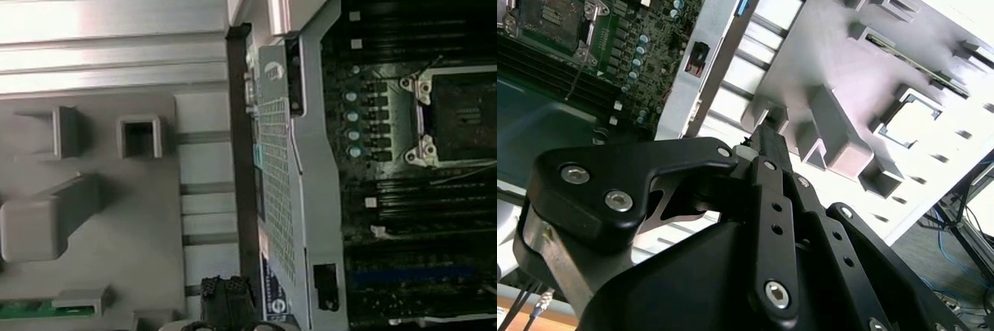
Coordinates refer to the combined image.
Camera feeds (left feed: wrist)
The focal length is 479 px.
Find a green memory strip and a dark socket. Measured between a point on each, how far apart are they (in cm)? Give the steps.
Green memory strip: at (5, 313), depth: about 34.5 cm
Dark socket: at (473, 118), depth: about 35.5 cm
Difference in the image plane: about 37.6 cm
Depth difference = 35.5 - 34.5 = 1.0 cm
Straight-line distance = sqrt(difference in the image plane^2 + depth difference^2) = sqrt(37.6^2 + 1.0^2) = 37.6 cm
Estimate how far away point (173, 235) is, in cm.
36.8
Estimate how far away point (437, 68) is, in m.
0.36
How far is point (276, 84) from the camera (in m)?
0.22
